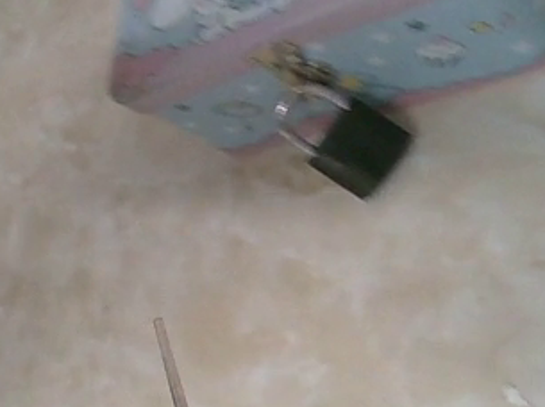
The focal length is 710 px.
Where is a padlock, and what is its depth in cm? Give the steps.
Pixel: (361, 147)
Endpoints: (286, 98), (391, 168)
Span in pixels = √((391 - 286)² + (168 - 98)²) = 126 px
Real span ≈ 5.1 cm
Depth = focal length · real span / span in pixels = 710 · 5.1 / 126 = 28.7 cm
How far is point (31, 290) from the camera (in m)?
0.46
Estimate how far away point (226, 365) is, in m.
0.32
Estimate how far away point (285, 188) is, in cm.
32.3
